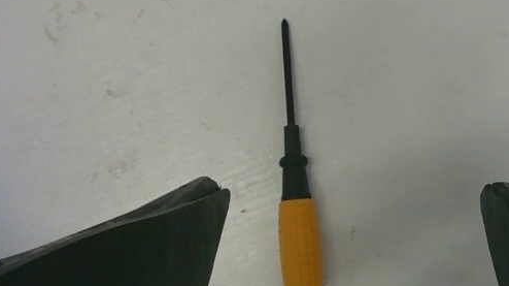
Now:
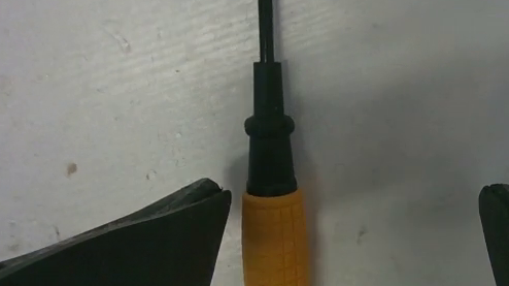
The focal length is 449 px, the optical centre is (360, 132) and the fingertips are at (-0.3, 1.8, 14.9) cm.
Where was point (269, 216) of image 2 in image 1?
[293, 210]
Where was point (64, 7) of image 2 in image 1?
[175, 108]
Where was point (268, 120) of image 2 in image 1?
[291, 155]
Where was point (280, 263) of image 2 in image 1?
[304, 241]
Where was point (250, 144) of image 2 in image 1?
[283, 172]
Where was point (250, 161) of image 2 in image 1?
[283, 182]
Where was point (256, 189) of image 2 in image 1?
[286, 197]
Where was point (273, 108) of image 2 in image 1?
[294, 150]
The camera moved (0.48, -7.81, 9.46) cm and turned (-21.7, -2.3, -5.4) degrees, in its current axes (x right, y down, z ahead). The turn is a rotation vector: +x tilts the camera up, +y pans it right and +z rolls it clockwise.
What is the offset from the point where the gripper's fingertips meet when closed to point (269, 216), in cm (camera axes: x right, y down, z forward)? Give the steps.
Match in image 1: (293, 210)
Lens distortion: small
With the camera's turn undone = (293, 210) rotated by (21.7, 2.3, 5.4) degrees = (312, 32)
Disparity in y = 32 - 216 = -184 px
Pixels from centre = 32 - 132 = -100 px
Depth = (focal length * move down - pixels from centre * move ahead) / disparity = (449 * (-7.81) - (-100) * 9.46) / (-184) = (-3506.69 - (-946)) / (-184) = -2560.69 / (-184) = 13.9 cm
Right of the camera = (x - centre x) * depth / focal length = (269 - 360) * 13.9 / 449 = -2.8 cm
Down from the camera = (y - centre y) * depth / focal length = (216 - 132) * 13.9 / 449 = 2.6 cm
From the fingertips = (right, down, depth) - fingertips = (-2.8, 2.6, 13.9) - (-0.3, 1.8, 14.9) = (-2.5, 0.8, -1.0) cm
Would the fingertips close on that exact spot? maybe
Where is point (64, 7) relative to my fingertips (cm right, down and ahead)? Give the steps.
Match in image 1: (175, 108)
Lens distortion: small
With the camera's turn undone = (175, 108) rotated by (21.7, 2.3, 5.4) degrees = (189, -92)
Disparity in x = 189 - 64 = 125 px
Pixels from centre = 189 - 360 = -171 px
Depth = (focal length * move right - pixels from centre * move ahead) / disparity = (449 * 0.48 - (-171) * 9.46) / 125 = (215.52 - (-1617.66)) / 125 = 1833.18 / 125 = 14.7 cm
Right of the camera = (x - centre x) * depth / focal length = (64 - 360) * 14.7 / 449 = -9.7 cm
Down from the camera = (y - centre y) * depth / focal length = (7 - 132) * 14.7 / 449 = -4.1 cm
From the fingertips = (right, down, depth) - fingertips = (-9.7, -4.1, 14.7) - (-0.3, 1.8, 14.9) = (-9.4, -5.9, -0.2) cm
Would the fingertips close on that exact spot? no
